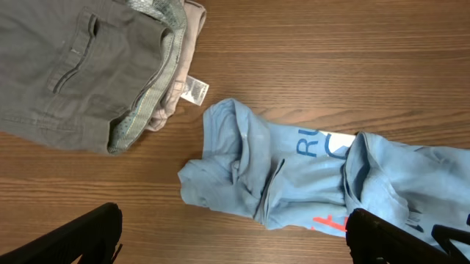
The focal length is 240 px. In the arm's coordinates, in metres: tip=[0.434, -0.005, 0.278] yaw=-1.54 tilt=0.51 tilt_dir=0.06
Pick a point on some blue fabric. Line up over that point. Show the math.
Blue fabric: at (269, 176)
Spot straight below the gripper: (238, 165)
Offset right in the picture: about 0.043 m
Offset up in the picture: about -0.014 m
Picture right, in the arm's axes = (cos(yaw), sin(yaw)) = (cos(-1.54), sin(-1.54)) = (0.031, -1.000)
Picture up, in the arm's axes = (-sin(yaw), cos(yaw)) = (1.000, 0.031)
Move = offset right * picture right + offset up * picture up = 0.043 * (0.031, -1.000) + (-0.014) * (1.000, 0.031) = (-0.013, -0.043) m
Target = tip + move = (0.434, -0.005) + (-0.013, -0.043) = (0.421, -0.048) m
Distance to move = sqrt((-0.013)^2 + (-0.043)^2) = 0.045 m
Lined up before moving (within 0.02 m)? 0.045 >= 0.02, so no
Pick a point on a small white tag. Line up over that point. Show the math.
Small white tag: at (196, 88)
Spot straight below the gripper: (238, 165)
Offset right in the picture: about -0.067 m
Offset up in the picture: about 0.117 m
Picture right, in the arm's axes = (cos(yaw), sin(yaw)) = (cos(-1.54), sin(-1.54)) = (0.031, -1.000)
Picture up, in the arm's axes = (-sin(yaw), cos(yaw)) = (1.000, 0.031)
Move = offset right * picture right + offset up * picture up = -0.067 * (0.031, -1.000) + 0.117 * (1.000, 0.031) = (0.115, 0.071) m
Target = tip + move = (0.434, -0.005) + (0.115, 0.071) = (0.549, 0.066) m
Distance to move = sqrt(0.115^2 + 0.071^2) = 0.135 m
Lined up before moving (within 0.02 m)? 0.135 >= 0.02, so no
